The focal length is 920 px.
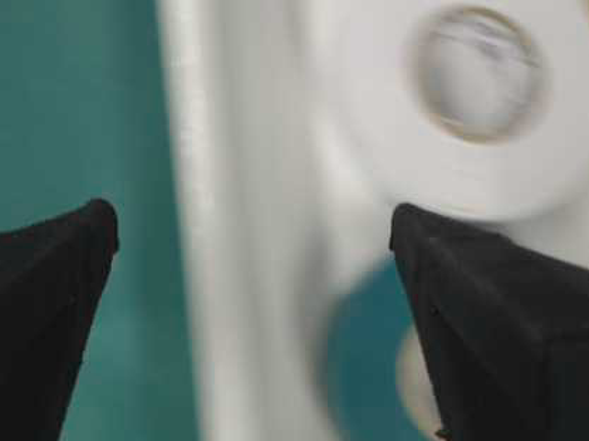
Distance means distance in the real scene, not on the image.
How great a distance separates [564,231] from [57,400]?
0.570 ft

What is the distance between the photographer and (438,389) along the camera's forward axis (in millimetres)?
131

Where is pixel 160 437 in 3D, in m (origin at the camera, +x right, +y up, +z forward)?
(-0.034, -0.055, 0.235)

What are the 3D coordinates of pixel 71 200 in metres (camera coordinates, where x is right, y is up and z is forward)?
(-0.058, 0.005, 0.238)

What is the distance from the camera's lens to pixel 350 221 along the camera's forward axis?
25.0 cm

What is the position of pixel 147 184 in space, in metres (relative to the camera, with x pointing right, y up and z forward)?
(-0.039, 0.010, 0.243)

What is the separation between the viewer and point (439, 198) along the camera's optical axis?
236mm

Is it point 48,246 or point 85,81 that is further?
point 85,81

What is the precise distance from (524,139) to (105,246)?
133mm

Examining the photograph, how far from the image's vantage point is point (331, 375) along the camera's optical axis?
0.232m

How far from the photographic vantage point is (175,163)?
0.802 feet

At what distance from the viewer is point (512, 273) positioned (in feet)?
0.366

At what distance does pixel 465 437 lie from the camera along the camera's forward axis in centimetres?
12.2

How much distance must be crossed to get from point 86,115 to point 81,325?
118mm

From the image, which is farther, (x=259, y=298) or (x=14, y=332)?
(x=259, y=298)

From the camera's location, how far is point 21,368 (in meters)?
0.124

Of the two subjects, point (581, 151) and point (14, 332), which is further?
point (581, 151)

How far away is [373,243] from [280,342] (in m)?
0.037

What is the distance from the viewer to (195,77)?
20.8 cm

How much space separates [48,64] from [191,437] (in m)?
0.105

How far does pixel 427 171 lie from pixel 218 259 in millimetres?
58
